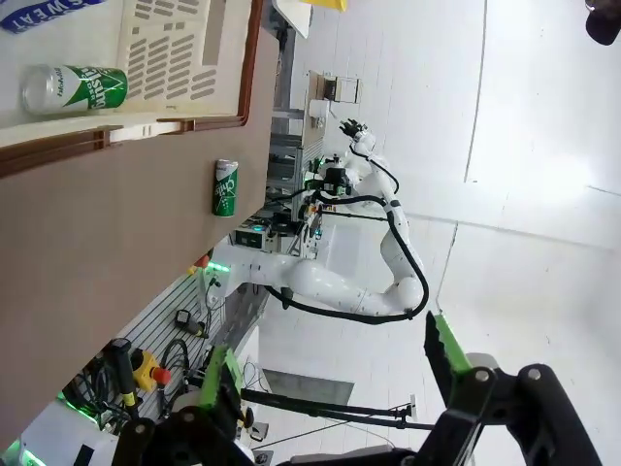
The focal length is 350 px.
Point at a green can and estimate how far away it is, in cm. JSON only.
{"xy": [225, 187], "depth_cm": 80.1}
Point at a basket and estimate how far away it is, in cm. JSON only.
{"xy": [164, 49], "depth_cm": 37.3}
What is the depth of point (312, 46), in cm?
399.7
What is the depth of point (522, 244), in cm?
419.1
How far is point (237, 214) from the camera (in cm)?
99.7
